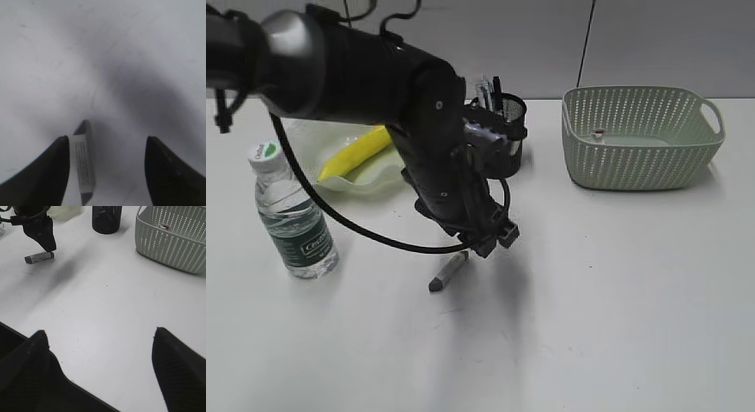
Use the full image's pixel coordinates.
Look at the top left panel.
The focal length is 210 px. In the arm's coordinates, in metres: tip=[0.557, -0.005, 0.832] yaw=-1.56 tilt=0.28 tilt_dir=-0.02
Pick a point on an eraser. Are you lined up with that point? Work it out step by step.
Eraser: at (83, 165)
Going straight down, the gripper lands at: (104, 124)
Gap right in the image ≈ -0.017 m
Gap up in the image ≈ -0.031 m
Image right, in the arm's axes = (cos(yaw), sin(yaw)) = (cos(-1.56), sin(-1.56)) = (0.011, -1.000)
Image up, in the arm's axes = (-sin(yaw), cos(yaw)) = (1.000, 0.011)
Move = gap right · image right + gap up · image up = -0.017 · (0.011, -1.000) + (-0.031) · (1.000, 0.011) = (-0.031, 0.017) m
Target = tip + move = (0.557, -0.005) + (-0.031, 0.017) = (0.526, 0.012) m
Length of the move = √((-0.031)² + 0.017²) = 0.035 m
Lined up (within 0.02 m)? 0.035 ≥ 0.02, so no
